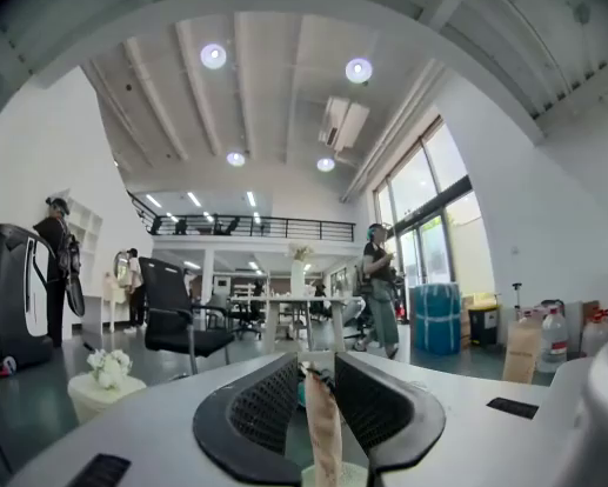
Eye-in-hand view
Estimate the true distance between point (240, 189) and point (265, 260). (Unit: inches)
99.7 in
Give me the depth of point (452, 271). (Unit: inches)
101.6 in
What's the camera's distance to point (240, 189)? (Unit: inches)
223.4 in
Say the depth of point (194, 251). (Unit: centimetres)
528.2 cm
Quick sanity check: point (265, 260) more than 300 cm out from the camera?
yes
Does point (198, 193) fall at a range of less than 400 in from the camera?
yes
